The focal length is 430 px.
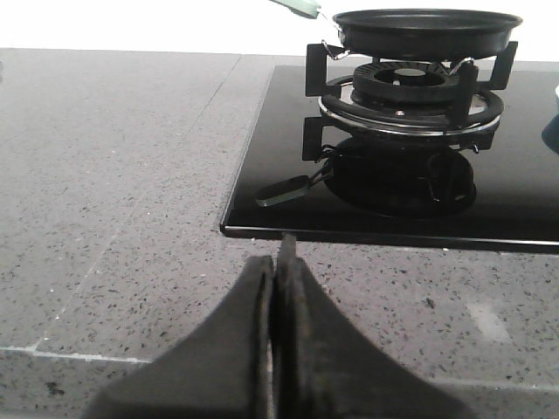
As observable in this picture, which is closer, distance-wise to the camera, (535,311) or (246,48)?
(535,311)

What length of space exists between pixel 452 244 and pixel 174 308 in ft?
0.50

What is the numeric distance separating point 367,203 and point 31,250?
19.6 centimetres

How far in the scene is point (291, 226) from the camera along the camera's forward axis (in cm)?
25.0

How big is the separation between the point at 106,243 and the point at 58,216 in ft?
0.16

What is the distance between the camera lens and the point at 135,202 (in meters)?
0.28

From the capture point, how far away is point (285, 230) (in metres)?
0.25

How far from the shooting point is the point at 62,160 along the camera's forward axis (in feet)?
1.11

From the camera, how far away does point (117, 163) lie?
1.088 ft

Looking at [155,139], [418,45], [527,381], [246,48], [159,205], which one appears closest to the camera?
[527,381]

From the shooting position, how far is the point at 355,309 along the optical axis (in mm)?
195

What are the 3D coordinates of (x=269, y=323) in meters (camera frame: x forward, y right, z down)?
(0.103, -0.003, 0.032)

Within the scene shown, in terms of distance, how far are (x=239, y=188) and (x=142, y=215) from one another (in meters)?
0.07

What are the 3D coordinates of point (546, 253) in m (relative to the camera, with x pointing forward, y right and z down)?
(0.234, 0.144, 0.034)

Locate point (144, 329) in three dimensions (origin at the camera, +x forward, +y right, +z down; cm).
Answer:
(18.5, -5.8, 6.0)

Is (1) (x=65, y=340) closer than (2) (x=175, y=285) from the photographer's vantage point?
Yes

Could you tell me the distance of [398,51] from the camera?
1.145 feet

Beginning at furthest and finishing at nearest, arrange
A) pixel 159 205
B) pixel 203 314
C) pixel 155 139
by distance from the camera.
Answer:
pixel 155 139, pixel 159 205, pixel 203 314

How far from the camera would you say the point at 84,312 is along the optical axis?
19.4 centimetres

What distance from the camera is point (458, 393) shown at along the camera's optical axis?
16.0cm

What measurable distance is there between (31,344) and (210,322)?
136 millimetres

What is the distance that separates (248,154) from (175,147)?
2.64 inches

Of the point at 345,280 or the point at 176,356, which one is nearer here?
the point at 176,356
